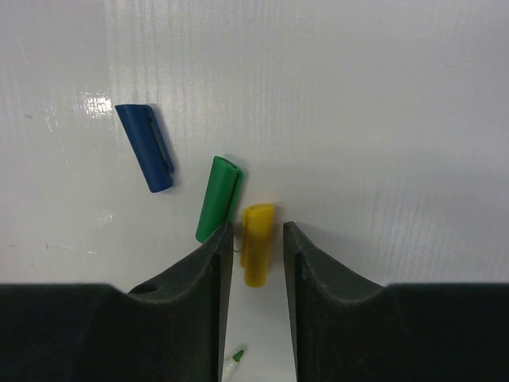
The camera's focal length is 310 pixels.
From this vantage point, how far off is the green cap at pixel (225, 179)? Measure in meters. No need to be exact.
0.14 m
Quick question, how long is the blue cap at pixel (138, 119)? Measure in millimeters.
40 mm
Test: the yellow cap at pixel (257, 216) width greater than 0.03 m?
no
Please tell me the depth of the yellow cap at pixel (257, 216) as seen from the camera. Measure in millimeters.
143 mm
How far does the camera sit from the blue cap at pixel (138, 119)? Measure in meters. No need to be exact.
0.14 m
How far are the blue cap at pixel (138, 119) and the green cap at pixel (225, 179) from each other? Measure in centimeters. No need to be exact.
5 cm
